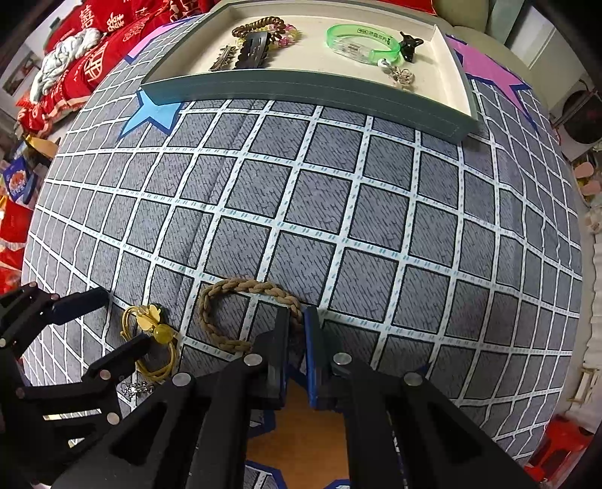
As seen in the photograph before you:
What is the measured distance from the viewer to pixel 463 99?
12.0 centimetres

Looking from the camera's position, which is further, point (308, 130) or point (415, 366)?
point (308, 130)

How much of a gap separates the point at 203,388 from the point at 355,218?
11.0 cm

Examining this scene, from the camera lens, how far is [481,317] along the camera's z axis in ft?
0.355

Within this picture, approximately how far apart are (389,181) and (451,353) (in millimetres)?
112

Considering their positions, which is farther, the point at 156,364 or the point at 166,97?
the point at 166,97

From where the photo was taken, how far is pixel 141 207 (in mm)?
137

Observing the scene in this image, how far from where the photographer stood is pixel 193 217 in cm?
13.3

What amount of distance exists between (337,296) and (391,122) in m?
0.126

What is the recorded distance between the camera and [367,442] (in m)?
0.044

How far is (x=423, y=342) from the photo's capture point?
0.364ft

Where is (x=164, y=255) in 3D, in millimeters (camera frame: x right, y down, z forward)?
(-83, -1, 131)

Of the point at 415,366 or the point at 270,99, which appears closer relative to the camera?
the point at 415,366

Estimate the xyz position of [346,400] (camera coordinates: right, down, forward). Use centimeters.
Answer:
(1.7, 4.8, 6.5)

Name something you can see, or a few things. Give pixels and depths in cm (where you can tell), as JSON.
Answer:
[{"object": "green-sided tray", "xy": [301, 88], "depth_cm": 13.4}, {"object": "black clip", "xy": [252, 49]}, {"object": "tan braided bracelet", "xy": [240, 289]}, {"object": "green bangle", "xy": [361, 43]}, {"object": "brown coil hair tie", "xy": [259, 24]}]

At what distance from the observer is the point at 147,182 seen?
0.460 ft

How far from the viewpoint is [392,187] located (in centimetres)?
12.5
